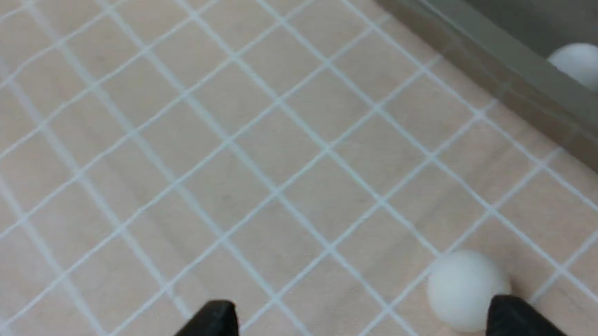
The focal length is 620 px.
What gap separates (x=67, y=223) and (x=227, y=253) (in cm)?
11.1

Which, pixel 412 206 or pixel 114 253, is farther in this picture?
pixel 114 253

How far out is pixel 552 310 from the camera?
0.316 metres

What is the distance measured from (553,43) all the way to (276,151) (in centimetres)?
18.8

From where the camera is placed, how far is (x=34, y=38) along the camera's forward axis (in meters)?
0.479

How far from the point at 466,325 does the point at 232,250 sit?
14.7 cm

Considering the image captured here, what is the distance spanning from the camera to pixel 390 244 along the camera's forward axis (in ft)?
1.151

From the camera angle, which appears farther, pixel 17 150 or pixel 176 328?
pixel 17 150

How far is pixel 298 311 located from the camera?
1.140ft

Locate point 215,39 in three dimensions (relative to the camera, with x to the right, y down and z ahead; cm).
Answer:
(-6.0, -9.3, 45.9)

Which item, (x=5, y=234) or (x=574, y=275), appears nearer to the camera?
(x=574, y=275)

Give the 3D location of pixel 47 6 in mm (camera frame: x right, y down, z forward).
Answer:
(-189, -122, 491)

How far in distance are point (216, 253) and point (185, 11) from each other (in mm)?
197

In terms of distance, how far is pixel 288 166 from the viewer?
39.6 centimetres

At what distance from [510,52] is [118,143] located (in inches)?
10.53

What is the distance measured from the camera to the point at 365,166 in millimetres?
379

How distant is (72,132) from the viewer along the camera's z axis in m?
0.442

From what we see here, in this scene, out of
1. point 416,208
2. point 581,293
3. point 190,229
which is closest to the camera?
point 581,293

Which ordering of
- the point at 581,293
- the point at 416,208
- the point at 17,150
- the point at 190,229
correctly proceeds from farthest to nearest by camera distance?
the point at 17,150 → the point at 190,229 → the point at 416,208 → the point at 581,293

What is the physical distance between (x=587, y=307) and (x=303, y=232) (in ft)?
0.526

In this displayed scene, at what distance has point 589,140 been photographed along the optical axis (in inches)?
12.05

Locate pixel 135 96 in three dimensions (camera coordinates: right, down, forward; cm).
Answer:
(-11.4, -5.0, 44.9)

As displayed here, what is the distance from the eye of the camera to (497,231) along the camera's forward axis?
1.120ft
